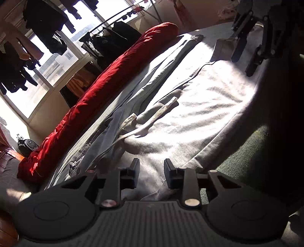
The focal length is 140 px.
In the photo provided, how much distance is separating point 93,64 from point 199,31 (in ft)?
5.276

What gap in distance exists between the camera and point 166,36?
37.20 inches

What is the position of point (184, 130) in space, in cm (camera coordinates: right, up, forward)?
(6.2, -0.5, 25.3)

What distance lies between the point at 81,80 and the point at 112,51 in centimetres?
56.3

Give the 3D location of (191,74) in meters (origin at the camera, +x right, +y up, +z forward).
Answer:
(0.121, 0.158, 0.382)

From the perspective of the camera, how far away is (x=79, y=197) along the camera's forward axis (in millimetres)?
59

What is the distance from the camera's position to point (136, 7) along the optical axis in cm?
200.6

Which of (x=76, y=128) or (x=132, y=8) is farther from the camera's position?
(x=132, y=8)

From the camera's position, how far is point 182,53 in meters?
0.535

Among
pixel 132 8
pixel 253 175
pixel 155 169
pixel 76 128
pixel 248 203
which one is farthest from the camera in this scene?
pixel 132 8

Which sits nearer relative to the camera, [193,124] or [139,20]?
[193,124]

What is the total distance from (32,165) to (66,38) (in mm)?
2268

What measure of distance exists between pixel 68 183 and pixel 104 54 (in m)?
1.833

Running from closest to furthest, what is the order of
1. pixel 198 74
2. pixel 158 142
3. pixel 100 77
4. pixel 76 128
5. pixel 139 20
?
pixel 158 142 → pixel 198 74 → pixel 76 128 → pixel 100 77 → pixel 139 20

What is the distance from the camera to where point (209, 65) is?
1.157 ft

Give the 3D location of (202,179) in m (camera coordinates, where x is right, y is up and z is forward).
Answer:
(0.036, -0.036, 0.091)

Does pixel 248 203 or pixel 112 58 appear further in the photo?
pixel 112 58

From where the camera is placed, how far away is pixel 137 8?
1984 mm

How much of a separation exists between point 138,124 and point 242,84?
26.4 centimetres

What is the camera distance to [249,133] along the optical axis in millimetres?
170

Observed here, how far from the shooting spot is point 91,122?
777 mm

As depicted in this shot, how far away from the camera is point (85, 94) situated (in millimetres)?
988

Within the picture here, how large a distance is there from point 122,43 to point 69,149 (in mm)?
1438
